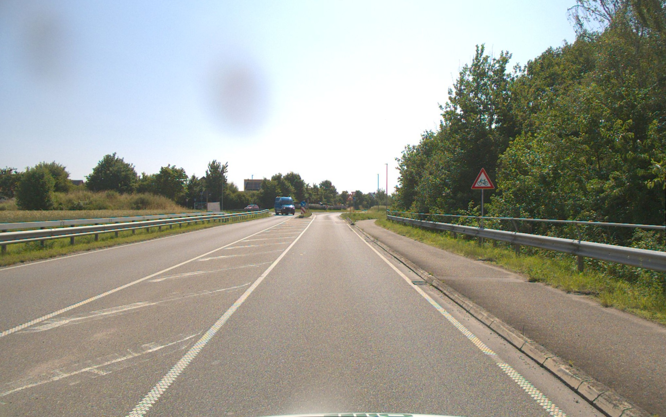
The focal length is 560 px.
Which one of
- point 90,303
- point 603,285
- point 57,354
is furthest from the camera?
point 603,285

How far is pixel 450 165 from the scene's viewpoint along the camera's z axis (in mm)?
32895

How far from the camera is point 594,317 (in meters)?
7.62

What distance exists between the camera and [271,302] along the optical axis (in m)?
9.12

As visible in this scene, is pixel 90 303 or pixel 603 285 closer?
pixel 90 303

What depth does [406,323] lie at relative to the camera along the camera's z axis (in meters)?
7.54

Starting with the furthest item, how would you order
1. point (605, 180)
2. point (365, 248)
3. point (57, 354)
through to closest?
point (365, 248), point (605, 180), point (57, 354)

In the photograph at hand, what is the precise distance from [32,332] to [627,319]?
25.0 feet

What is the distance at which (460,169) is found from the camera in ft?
98.4

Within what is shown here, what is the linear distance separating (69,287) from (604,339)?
29.1 feet

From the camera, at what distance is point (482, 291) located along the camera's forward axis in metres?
9.81

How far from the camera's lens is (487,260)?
16032 millimetres

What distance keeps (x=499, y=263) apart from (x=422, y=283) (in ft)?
12.0

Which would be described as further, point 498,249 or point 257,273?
point 498,249

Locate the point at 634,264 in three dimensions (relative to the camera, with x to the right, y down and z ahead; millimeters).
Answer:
(5145, 979, 9737)

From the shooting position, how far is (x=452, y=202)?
2996 cm

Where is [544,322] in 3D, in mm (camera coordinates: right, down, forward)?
(2655, 1435, 7216)

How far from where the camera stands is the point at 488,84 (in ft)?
110

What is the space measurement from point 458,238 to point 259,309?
50.5 feet

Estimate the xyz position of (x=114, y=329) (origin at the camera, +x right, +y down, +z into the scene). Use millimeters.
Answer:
(-2756, 1466, 6912)

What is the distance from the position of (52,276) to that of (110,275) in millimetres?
1113

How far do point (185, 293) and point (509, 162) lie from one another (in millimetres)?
15756
